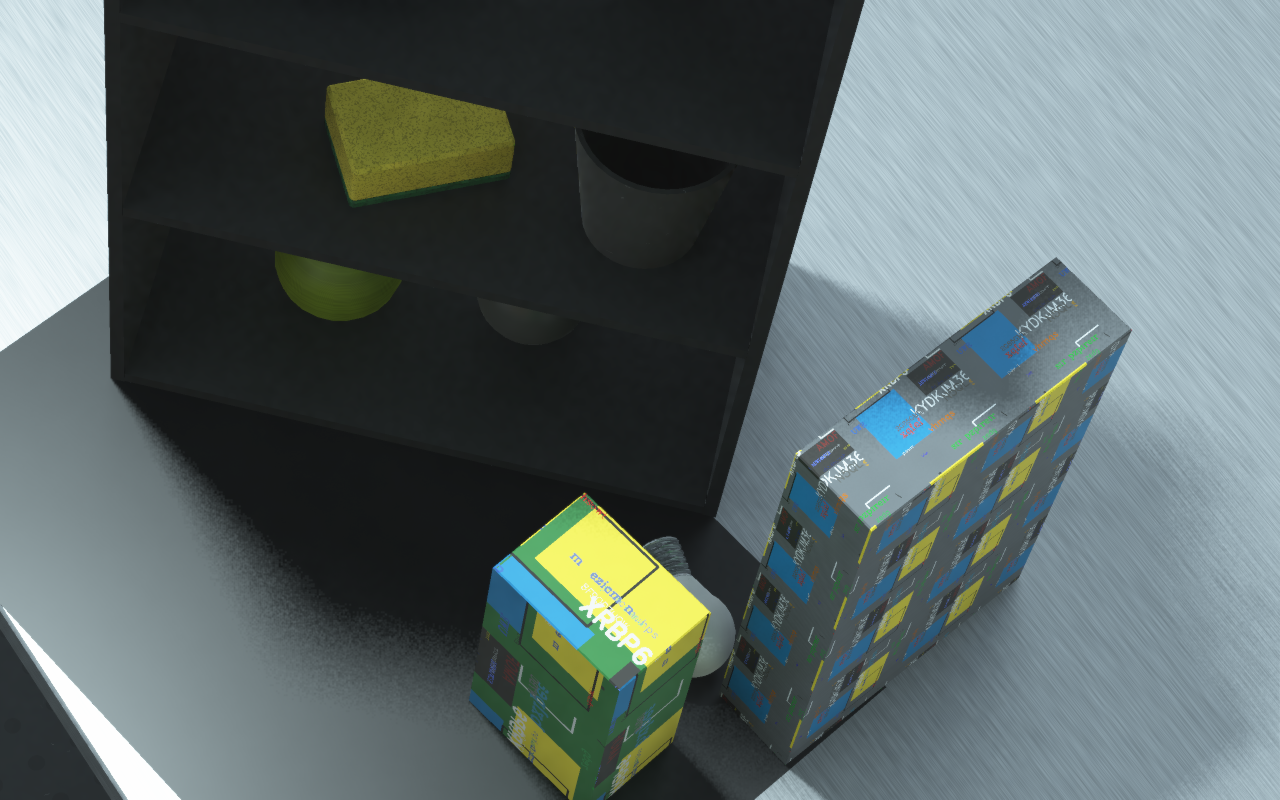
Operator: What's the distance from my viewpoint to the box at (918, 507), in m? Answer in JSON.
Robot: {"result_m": 1.81}
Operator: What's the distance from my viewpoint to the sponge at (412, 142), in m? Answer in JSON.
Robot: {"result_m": 1.93}
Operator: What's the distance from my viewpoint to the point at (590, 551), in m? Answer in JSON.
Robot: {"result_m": 1.89}
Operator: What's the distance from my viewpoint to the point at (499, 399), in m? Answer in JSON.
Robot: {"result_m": 2.11}
